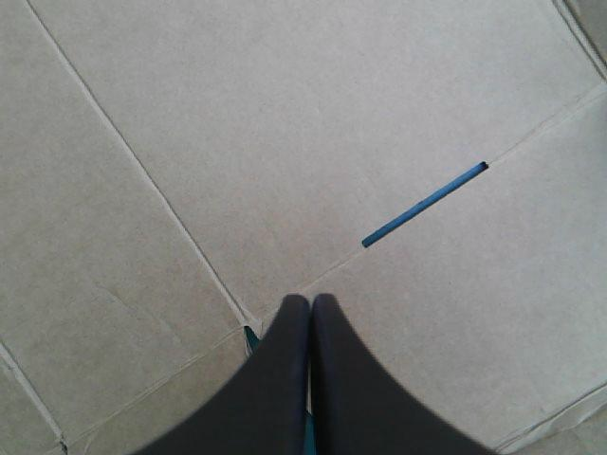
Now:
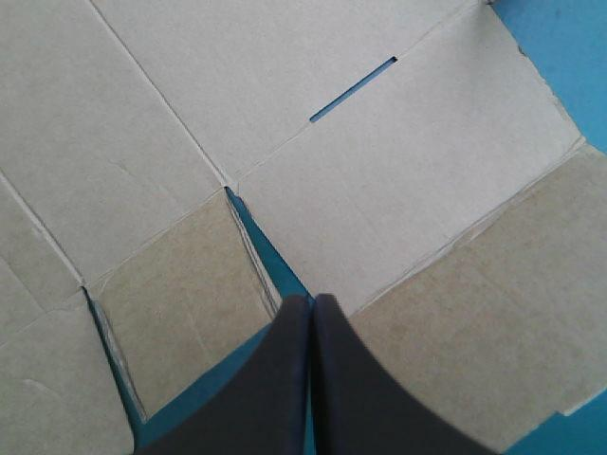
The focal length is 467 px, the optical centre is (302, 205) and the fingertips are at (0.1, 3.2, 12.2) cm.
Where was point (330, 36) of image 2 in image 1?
[395, 130]
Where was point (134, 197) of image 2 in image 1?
[127, 333]
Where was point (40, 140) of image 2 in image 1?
[12, 255]
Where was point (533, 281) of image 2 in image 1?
out of view
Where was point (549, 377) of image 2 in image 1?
out of view
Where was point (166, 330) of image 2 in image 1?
out of view
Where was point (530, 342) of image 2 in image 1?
out of view
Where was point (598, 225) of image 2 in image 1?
out of view
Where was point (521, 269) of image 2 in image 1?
out of view
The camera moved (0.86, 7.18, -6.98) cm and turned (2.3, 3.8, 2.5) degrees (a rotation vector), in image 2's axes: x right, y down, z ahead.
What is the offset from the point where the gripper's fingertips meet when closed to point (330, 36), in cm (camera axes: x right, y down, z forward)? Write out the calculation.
In image 1: (395, 130)
Lens distortion: small
Corrected for the turn = (395, 130) rotated by (-2.3, -3.8, -2.5) degrees = (360, 147)
Parallax in y = 147 - 36 = 111 px
Pixels from centre = 147 - 205 = -58 px
Depth = (focal length * move down - pixels from centre * move ahead) / parallax = (467 * 7.18 - (-58) * (-6.98)) / 111 = (3353.06 - 404.84) / 111 = 2948.22 / 111 = 26.6 cm
Right of the camera = (x - centre x) * depth / focal length = (330 - 302) * 26.6 / 467 = 1.6 cm
Down from the camera = (y - centre y) * depth / focal length = (36 - 205) * 26.6 / 467 = -9.6 cm
From the fingertips = (right, down, depth) - fingertips = (1.6, -9.6, 26.6) - (0.1, 3.2, 12.2) = (1.5, -12.8, 14.4) cm
Between the fingers? no
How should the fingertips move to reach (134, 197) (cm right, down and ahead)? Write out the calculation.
In image 1: (127, 333)
Lens distortion: small
Corrected for the turn = (127, 333) rotated by (-2.3, -3.8, -2.5) degrees = (95, 366)
Parallax in y = 366 - 197 = 169 px
Pixels from centre = 366 - 205 = 161 px
Depth = (focal length * move down - pixels from centre * move ahead) / parallax = (467 * 7.18 - 161 * (-6.98)) / 169 = (3353.06 - (-1123.78)) / 169 = 4476.84 / 169 = 26.5 cm
Right of the camera = (x - centre x) * depth / focal length = (134 - 302) * 26.5 / 467 = -9.5 cm
Down from the camera = (y - centre y) * depth / focal length = (197 - 205) * 26.5 / 467 = -0.5 cm
From the fingertips = (right, down, depth) - fingertips = (-9.5, -0.5, 26.5) - (0.1, 3.2, 12.2) = (-9.6, -3.7, 14.3) cm
Between the fingers? no
